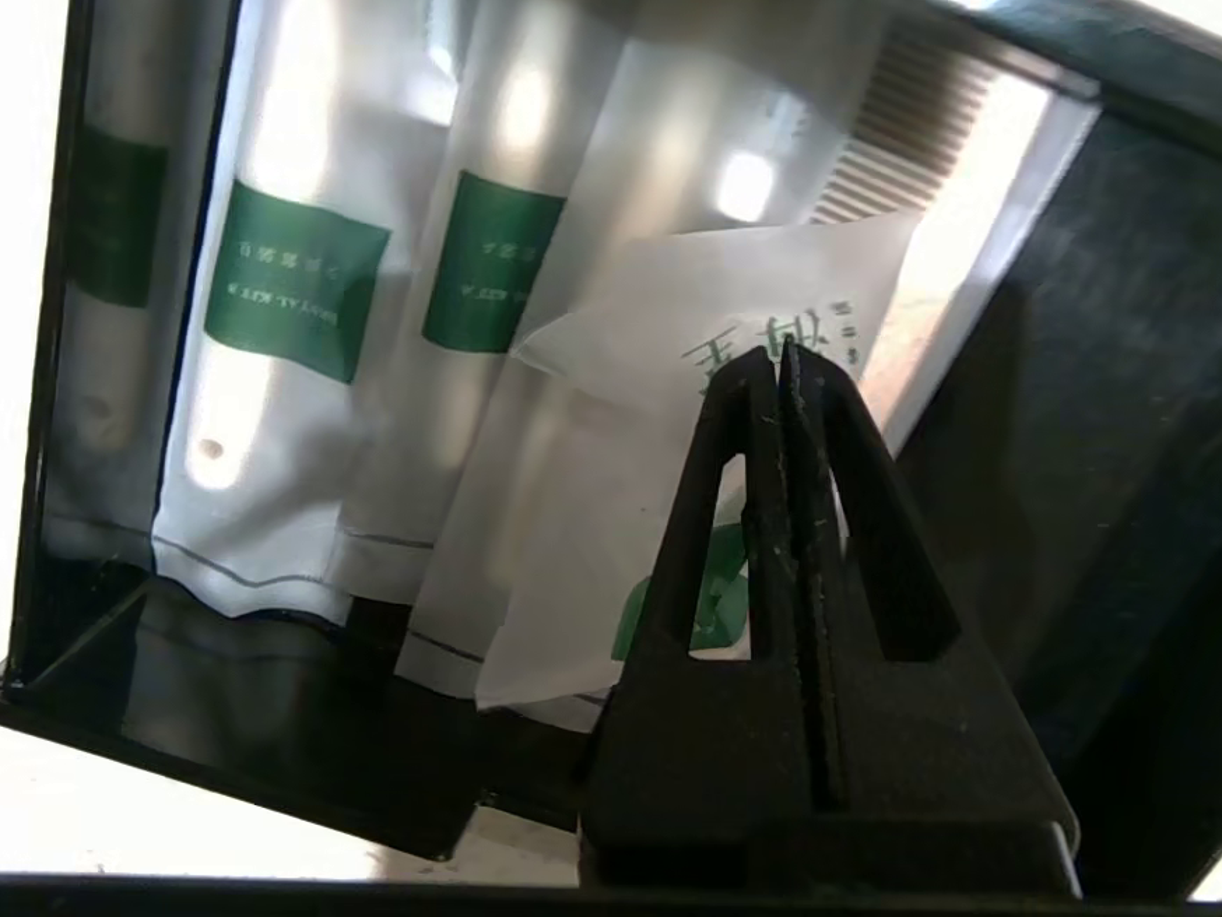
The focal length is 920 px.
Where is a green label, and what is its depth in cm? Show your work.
Location: (294, 278)
Endpoints: (217, 260), (370, 307)
Size in the image = √((370 - 217)² + (307 - 260)²) = 160 px
True size ≈ 2.6 cm
Depth = focal length × true size / size in the image = 920 × 2.6 / 160 = 14.9 cm
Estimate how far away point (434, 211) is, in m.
0.146
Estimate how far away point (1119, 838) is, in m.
0.175
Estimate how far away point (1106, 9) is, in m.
0.098
